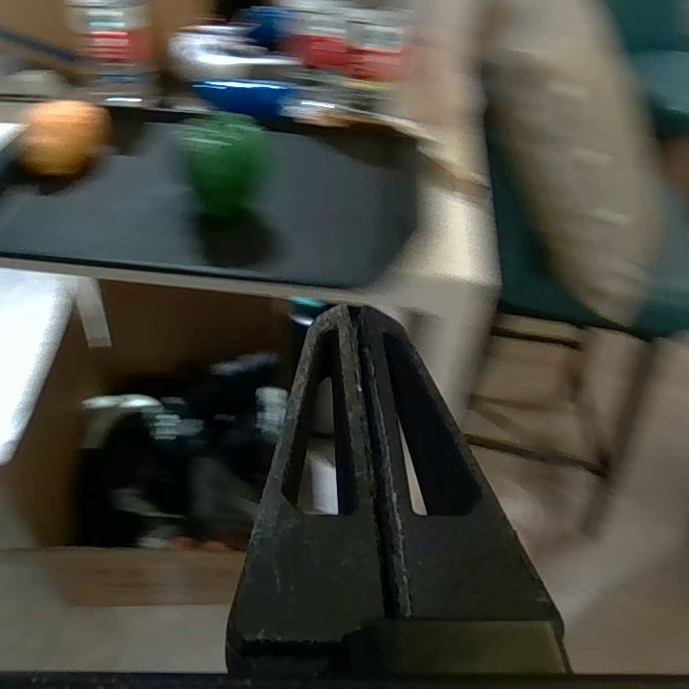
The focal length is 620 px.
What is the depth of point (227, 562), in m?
0.99
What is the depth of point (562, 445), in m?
1.35
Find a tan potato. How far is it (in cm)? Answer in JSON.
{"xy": [64, 135], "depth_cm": 59.7}
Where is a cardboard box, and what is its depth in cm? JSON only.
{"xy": [174, 326], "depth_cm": 129.7}
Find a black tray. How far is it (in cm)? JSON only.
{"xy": [323, 233], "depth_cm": 54.0}
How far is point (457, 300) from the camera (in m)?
0.52
